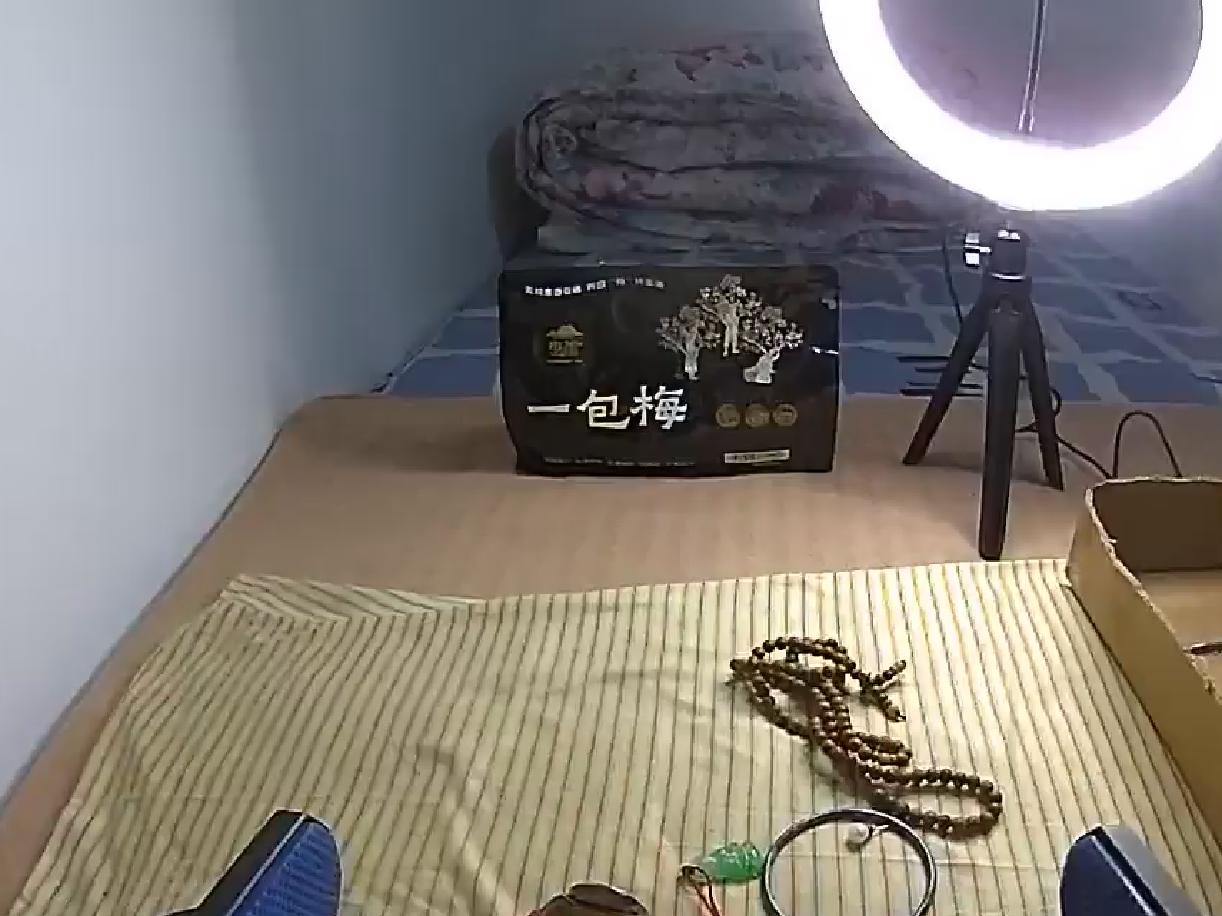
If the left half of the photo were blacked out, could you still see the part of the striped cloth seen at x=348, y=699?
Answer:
no
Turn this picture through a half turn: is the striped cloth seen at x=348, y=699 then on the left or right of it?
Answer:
right
